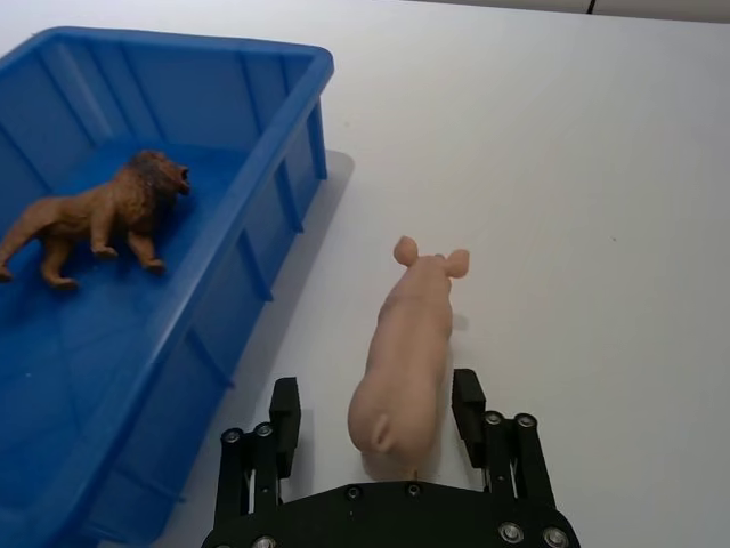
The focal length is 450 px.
For the white table at (570, 228) and the pink pig doll at (412, 343), which is farther from the camera? Use a full sentence.

Checking the white table at (570, 228) against the pink pig doll at (412, 343), the farther from the camera turns out to be the white table.

For the brown doll at (102, 217) and point (103, 115), which is farther from the camera? Use a full sentence.

Checking the brown doll at (102, 217) against point (103, 115), the farther from the camera turns out to be point (103, 115).

For the blue box at (170, 41) and point (202, 146), which is farther from the camera? Use a full sentence.

Checking the blue box at (170, 41) against point (202, 146), the farther from the camera turns out to be point (202, 146).

For point (273, 492) and point (631, 498), which is farther from the camera? Use a full sentence.

Checking point (273, 492) against point (631, 498), the farther from the camera turns out to be point (631, 498).

how far apart the brown doll at (102, 217) and the white table at (570, 228)
No need to be exact. Use a full sentence.

The brown doll at (102, 217) and the white table at (570, 228) are 25 cm apart.

